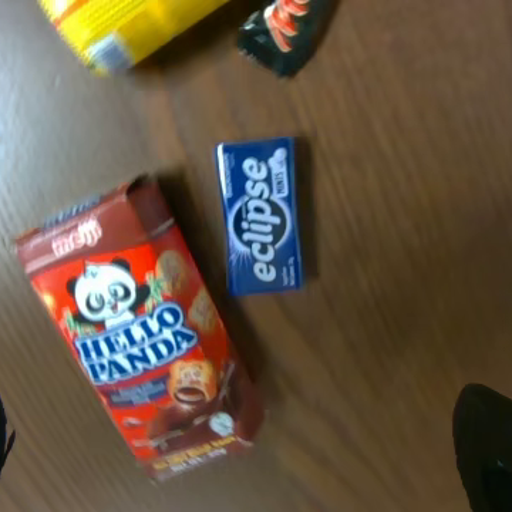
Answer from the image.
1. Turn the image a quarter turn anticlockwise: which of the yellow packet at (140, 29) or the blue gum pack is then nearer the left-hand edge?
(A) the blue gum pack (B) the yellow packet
B
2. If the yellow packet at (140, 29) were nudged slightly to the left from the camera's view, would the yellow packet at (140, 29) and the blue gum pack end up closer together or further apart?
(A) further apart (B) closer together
A
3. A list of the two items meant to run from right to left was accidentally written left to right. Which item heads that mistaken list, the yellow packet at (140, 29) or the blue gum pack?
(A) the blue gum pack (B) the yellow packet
B
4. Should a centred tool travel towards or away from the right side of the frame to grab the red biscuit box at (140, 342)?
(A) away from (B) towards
A
